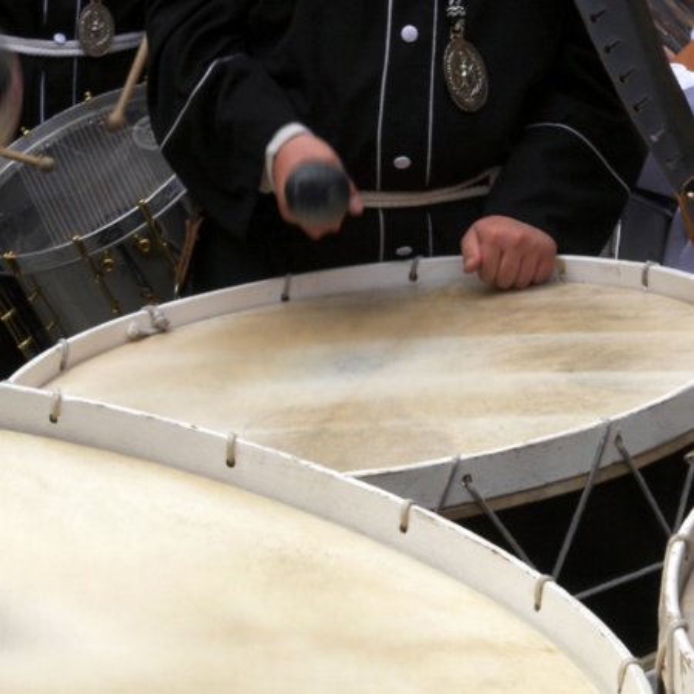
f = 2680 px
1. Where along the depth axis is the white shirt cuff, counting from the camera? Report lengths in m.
2.57 m
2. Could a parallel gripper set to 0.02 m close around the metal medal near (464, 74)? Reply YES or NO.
NO
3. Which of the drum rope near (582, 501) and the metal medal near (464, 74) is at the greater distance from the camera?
the metal medal
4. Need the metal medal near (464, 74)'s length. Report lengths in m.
0.08 m
